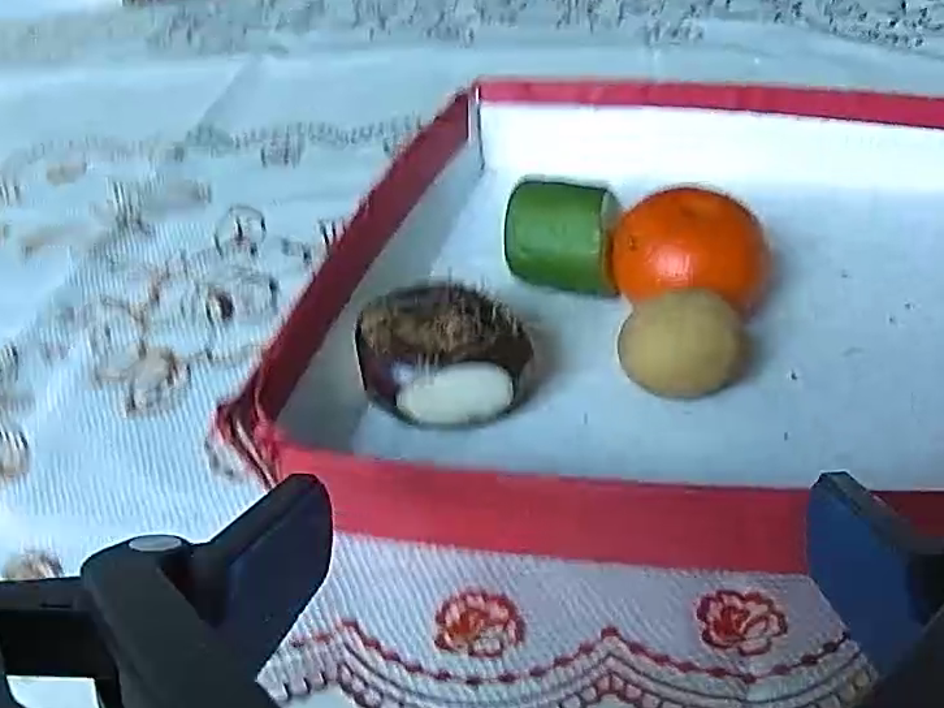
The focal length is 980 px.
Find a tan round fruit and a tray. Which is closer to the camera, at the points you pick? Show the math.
Tan round fruit: at (684, 339), depth: about 23.6 cm
Tray: at (887, 204), depth: about 32.9 cm
Comparison: 23.6 < 32.9
Answer: tan round fruit
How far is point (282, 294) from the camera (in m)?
0.296
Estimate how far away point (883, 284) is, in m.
0.288
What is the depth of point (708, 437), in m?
0.234
